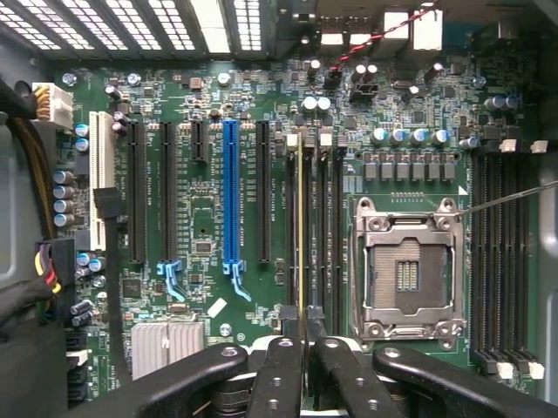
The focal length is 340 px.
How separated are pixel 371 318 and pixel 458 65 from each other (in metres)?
0.177

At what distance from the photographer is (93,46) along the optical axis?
20.4 cm

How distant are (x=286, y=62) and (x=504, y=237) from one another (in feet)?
0.611

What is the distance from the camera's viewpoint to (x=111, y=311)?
0.716 feet

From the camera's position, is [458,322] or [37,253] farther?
[458,322]

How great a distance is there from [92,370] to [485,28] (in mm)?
337

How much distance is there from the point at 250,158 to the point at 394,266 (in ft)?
0.387

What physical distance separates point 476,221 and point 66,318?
269 mm

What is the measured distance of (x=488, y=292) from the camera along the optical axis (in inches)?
8.99

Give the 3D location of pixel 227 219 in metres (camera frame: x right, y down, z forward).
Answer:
(-0.032, 0.004, 0.217)

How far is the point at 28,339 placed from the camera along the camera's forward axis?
173mm

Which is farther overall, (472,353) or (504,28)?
(472,353)

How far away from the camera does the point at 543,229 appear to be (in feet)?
0.754

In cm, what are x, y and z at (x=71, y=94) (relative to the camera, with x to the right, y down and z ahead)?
(-13.4, -7.7, 22.0)

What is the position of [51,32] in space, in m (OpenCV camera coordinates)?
(-0.125, -0.100, 0.188)

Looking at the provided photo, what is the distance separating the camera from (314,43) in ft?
0.721

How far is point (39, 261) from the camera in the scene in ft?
0.630

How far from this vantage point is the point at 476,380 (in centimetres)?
8.5

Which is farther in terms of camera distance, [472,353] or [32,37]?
[472,353]

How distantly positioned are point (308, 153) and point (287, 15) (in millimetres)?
82

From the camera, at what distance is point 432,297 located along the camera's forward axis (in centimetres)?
22.6
